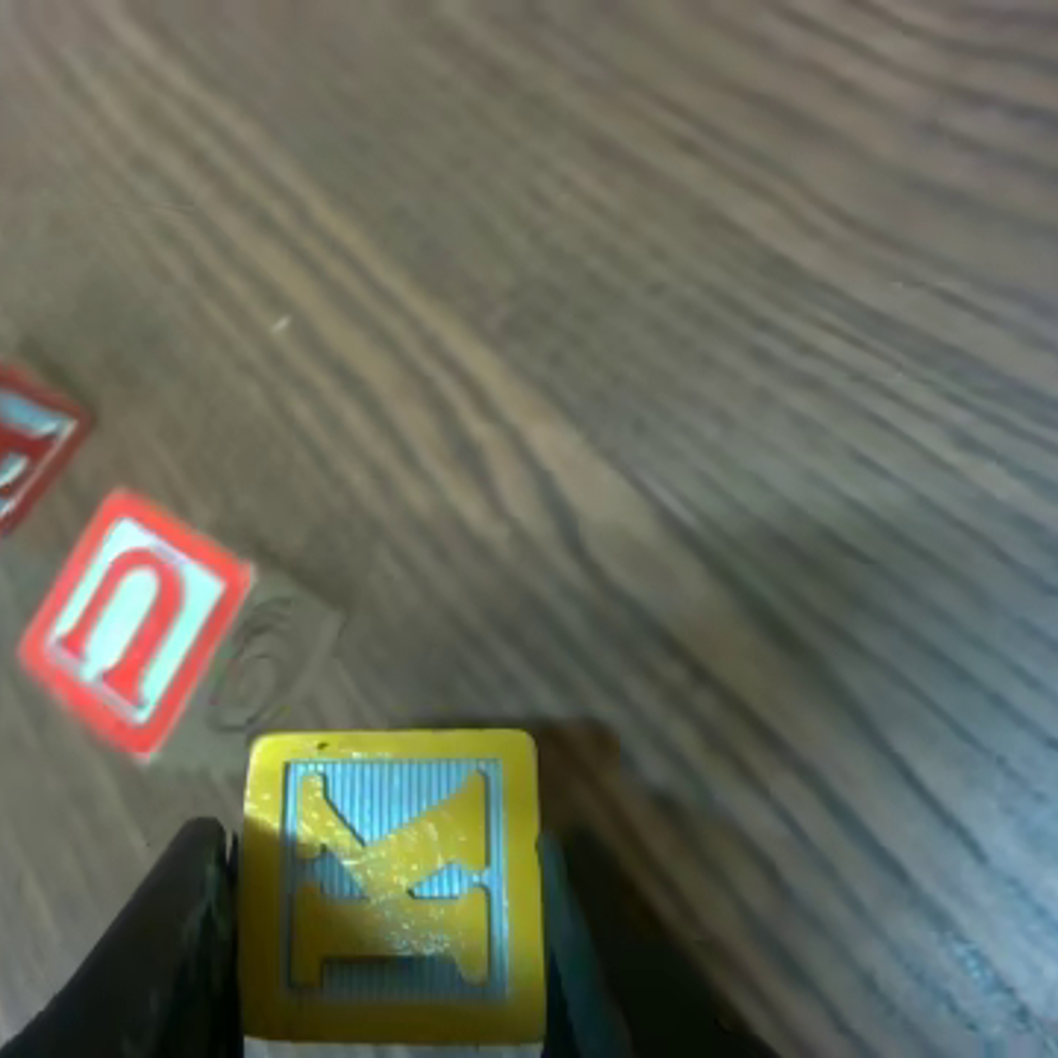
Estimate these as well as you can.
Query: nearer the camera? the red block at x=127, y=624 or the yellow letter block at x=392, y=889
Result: The nearer one is the yellow letter block.
